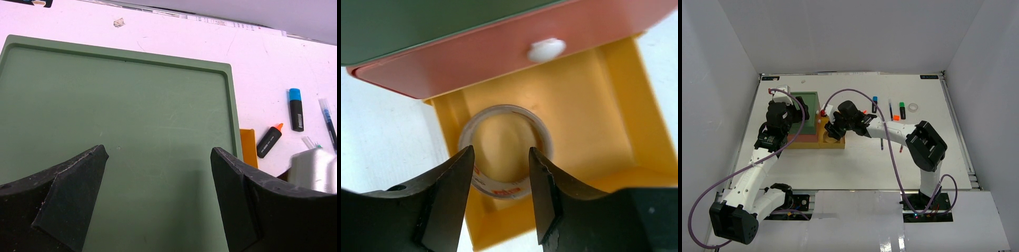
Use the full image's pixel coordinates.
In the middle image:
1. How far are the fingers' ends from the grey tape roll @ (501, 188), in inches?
approx 3.1 in
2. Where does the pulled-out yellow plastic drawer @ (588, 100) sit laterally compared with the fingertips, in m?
0.094 m to the right.
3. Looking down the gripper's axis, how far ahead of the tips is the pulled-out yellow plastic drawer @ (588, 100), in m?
Something like 0.090 m.
